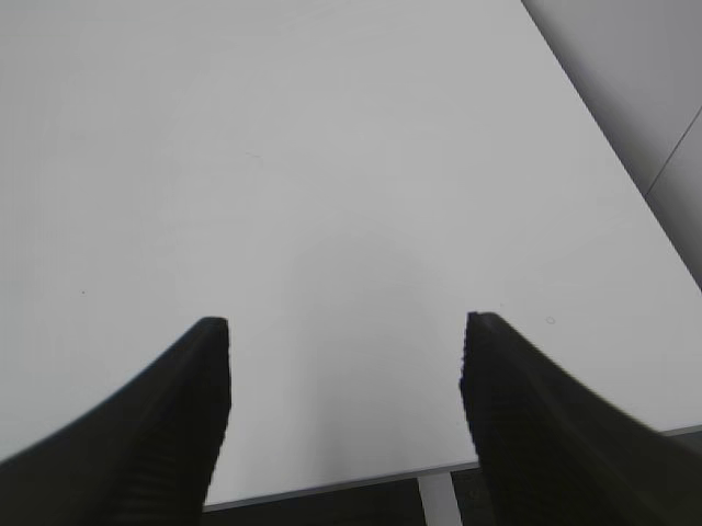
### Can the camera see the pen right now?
No

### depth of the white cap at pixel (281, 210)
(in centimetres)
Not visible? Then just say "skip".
skip

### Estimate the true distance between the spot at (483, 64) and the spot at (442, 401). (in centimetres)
36.5 centimeters

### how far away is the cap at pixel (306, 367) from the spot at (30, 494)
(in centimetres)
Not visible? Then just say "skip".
skip

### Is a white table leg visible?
Yes

